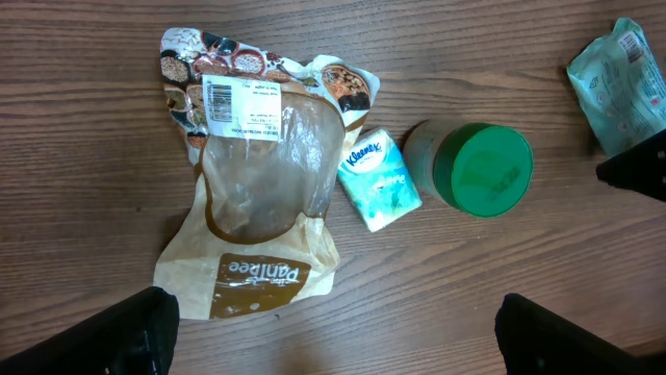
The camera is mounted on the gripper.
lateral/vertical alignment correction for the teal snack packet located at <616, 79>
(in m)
0.27 metres right / 0.02 metres up.
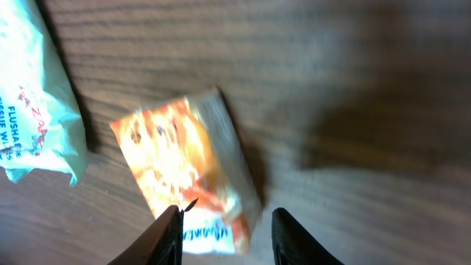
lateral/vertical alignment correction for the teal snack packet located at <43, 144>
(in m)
0.11 metres left / 0.01 metres up.
